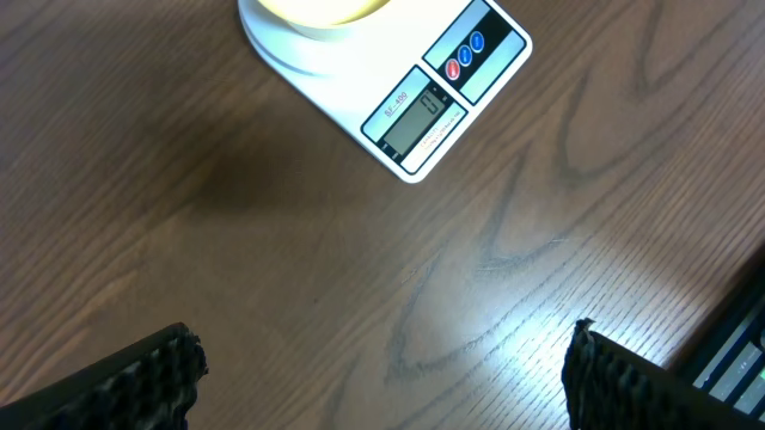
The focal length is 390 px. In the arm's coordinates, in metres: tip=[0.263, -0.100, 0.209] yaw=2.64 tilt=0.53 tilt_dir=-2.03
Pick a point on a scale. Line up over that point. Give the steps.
Scale: pixel (408, 75)
Going straight down, the gripper lands at: (390, 277)
Gap right in the picture ≈ 0.012 m
Gap up in the picture ≈ 0.155 m
Picture right, in the arm's axes = (cos(yaw), sin(yaw)) = (cos(2.64), sin(2.64)) = (-0.877, 0.481)
Picture up, in the arm's axes = (-sin(yaw), cos(yaw)) = (-0.481, -0.877)
Move = gap right · picture right + gap up · picture up = 0.012 · (-0.877, 0.481) + 0.155 · (-0.481, -0.877) = (-0.085, -0.130) m
Goal = tip + move = (0.263, -0.100) + (-0.085, -0.130) = (0.178, -0.230) m
Distance to move = √((-0.085)² + (-0.130)²) = 0.155 m
Lined up before the move (within 0.02 m)? 0.155 ≥ 0.02, so no
